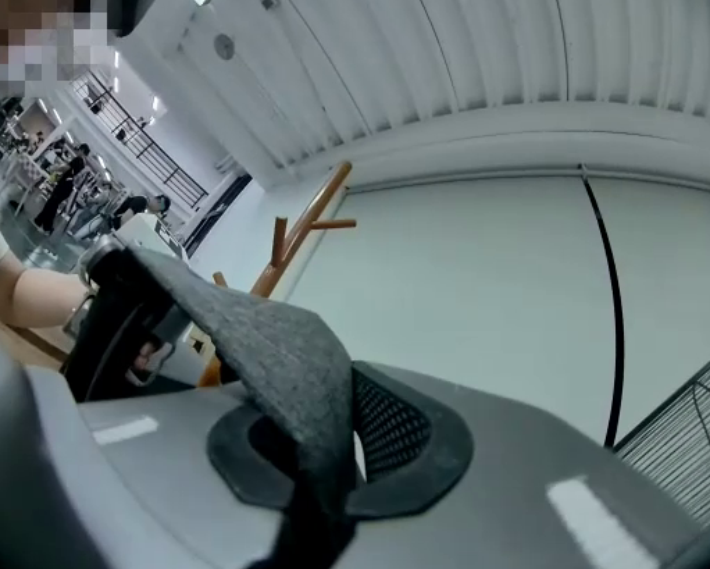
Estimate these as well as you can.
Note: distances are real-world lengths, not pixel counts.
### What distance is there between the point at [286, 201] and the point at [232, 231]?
~0.94 meters

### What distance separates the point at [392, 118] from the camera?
~1.34 meters

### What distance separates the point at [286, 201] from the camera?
~1.90 meters

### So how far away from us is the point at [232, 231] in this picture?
~2.29 meters

